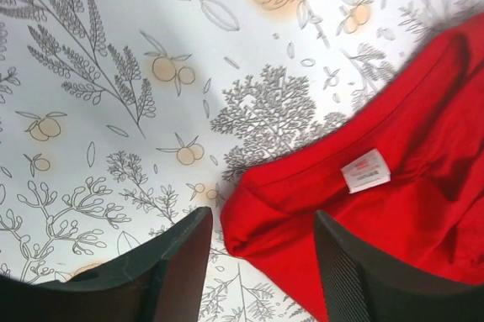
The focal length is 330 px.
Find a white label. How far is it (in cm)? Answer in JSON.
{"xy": [367, 171], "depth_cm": 20.1}
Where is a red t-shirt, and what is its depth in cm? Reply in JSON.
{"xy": [451, 127], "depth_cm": 21.6}
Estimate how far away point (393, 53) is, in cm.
19.1
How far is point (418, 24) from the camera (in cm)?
18.7
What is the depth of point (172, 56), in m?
0.156
